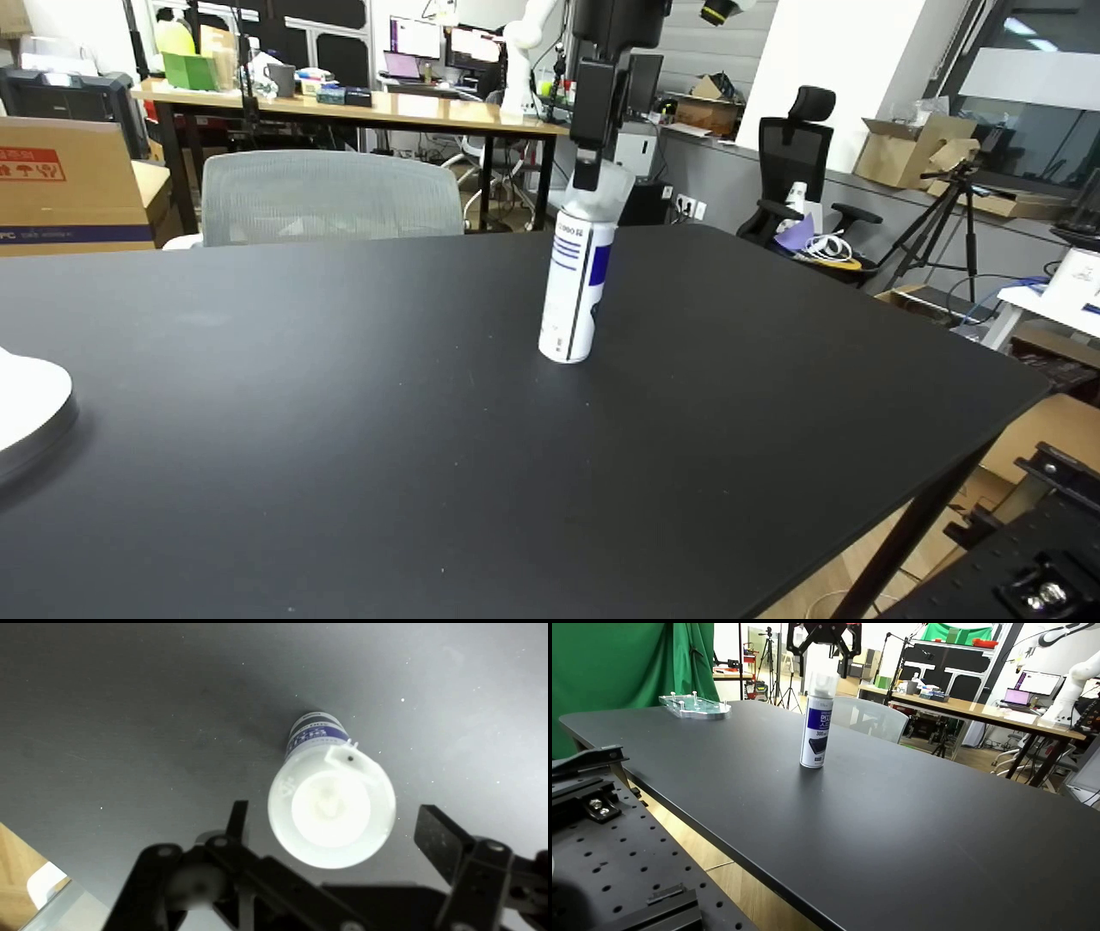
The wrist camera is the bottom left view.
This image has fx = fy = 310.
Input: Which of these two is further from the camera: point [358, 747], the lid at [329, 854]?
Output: My answer is point [358, 747].
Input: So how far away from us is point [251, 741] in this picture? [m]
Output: It's 0.364 m away.
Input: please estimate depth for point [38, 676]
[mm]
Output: It's about 360 mm away.
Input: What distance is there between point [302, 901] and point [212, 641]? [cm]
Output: My estimate is 31.5 cm.
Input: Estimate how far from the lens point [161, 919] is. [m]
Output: Roughly 0.083 m.
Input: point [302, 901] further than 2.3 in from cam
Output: Yes.
